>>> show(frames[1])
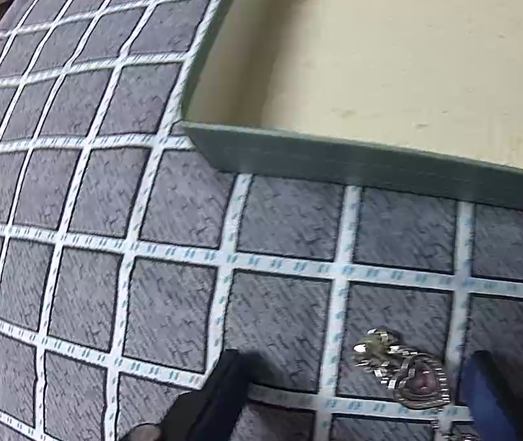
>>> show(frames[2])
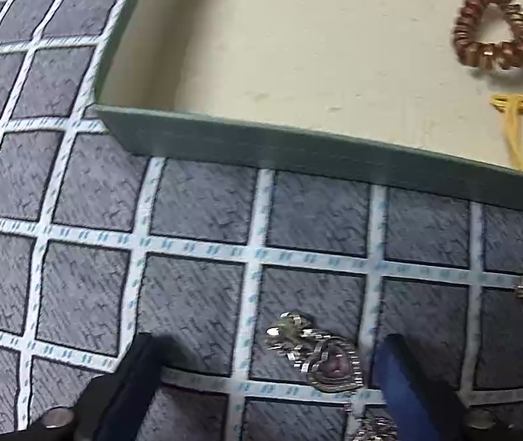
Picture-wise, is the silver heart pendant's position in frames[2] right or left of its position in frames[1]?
Left
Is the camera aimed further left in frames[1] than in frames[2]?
Yes
